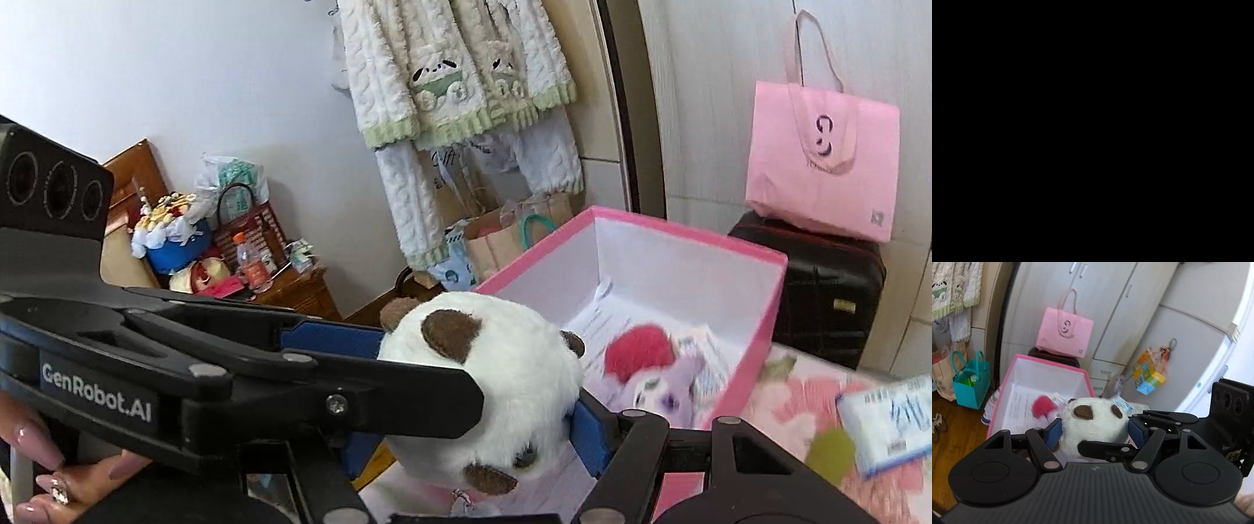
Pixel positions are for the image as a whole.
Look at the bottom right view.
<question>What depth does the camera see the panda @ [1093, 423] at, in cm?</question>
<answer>13.3 cm</answer>
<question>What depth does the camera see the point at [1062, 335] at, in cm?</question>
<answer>84.9 cm</answer>
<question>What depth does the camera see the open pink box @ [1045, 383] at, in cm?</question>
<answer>41.8 cm</answer>
